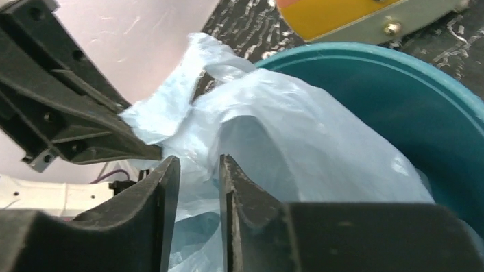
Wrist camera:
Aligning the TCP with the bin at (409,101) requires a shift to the right.
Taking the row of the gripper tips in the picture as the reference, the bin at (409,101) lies above it.
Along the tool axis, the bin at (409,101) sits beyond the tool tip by 0.058 m.
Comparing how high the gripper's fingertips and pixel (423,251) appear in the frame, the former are higher.
